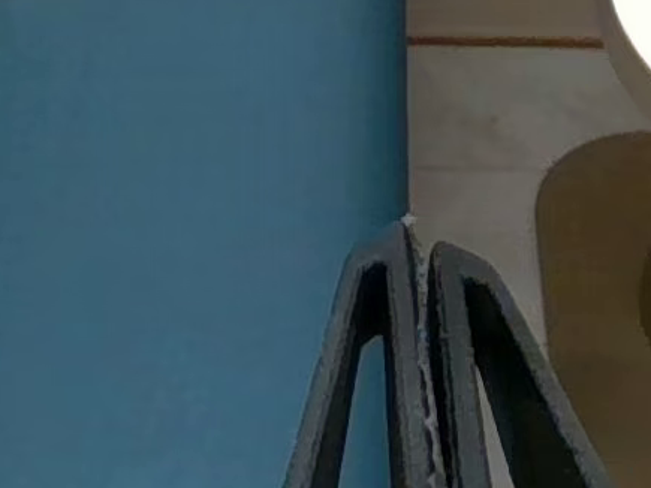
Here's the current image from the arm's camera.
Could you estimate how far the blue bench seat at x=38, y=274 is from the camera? 68.5 centimeters.
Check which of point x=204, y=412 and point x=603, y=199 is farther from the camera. Point x=603, y=199.
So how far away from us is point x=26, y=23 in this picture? 90.2 centimeters.
